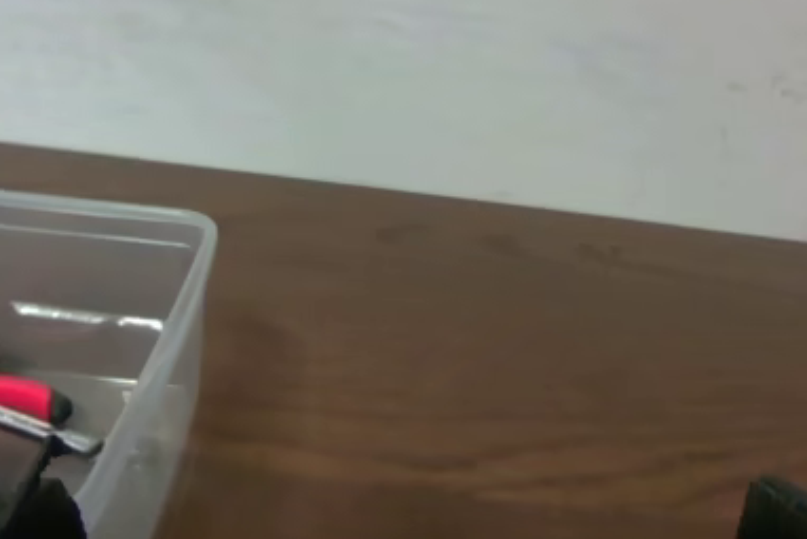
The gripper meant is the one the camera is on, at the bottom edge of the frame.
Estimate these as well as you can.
Sideways adjustment for the container at (68, 273)?
Options: 162 millimetres left | 162 millimetres right
162 millimetres left
how much further forward from the fingertips to the container at (68, 273)
Options: 227 millimetres | 129 millimetres
227 millimetres
